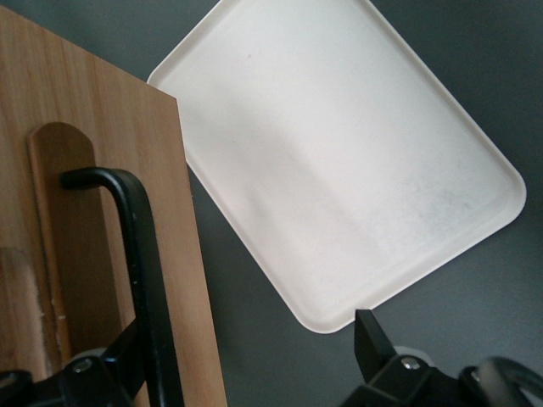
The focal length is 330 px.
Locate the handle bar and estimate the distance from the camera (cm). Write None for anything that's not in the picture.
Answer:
(140, 247), 12.0 cm
